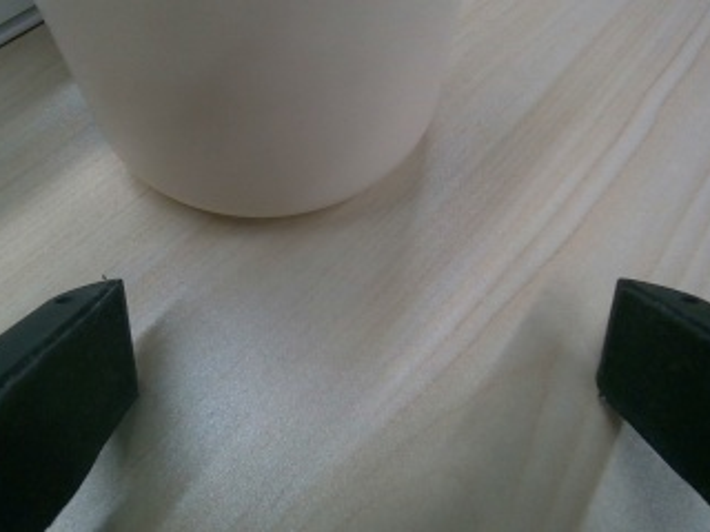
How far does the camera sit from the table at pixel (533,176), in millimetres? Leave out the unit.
125
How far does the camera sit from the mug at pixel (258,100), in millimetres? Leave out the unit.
80
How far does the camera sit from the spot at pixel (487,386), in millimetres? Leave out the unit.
100
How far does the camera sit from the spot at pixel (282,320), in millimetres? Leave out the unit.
103
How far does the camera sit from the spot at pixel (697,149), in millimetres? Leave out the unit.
134
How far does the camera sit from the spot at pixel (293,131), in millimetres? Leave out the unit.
89
